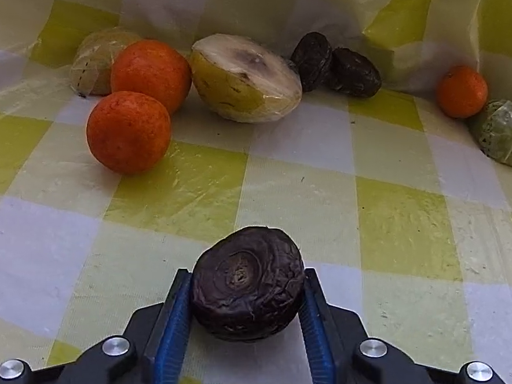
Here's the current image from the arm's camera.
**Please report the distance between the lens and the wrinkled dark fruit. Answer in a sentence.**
The depth of the wrinkled dark fruit is 0.110 m.

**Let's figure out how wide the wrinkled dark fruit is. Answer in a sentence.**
The wrinkled dark fruit is roughly 0.036 m across.

